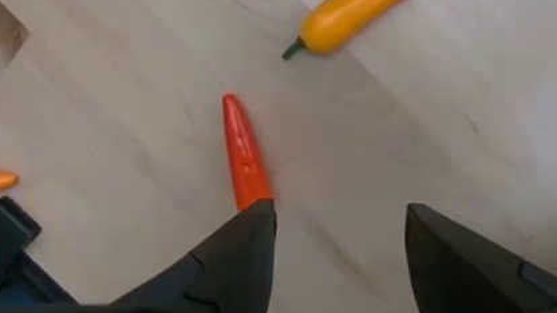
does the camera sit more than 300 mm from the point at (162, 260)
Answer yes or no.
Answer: No
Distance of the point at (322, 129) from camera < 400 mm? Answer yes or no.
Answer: Yes
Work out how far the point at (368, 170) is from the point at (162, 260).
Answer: About 107 mm
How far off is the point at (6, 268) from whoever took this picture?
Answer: About 225 mm
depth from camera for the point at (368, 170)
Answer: About 179 mm
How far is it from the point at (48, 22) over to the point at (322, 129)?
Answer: About 128 mm
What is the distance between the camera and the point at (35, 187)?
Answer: About 216 mm
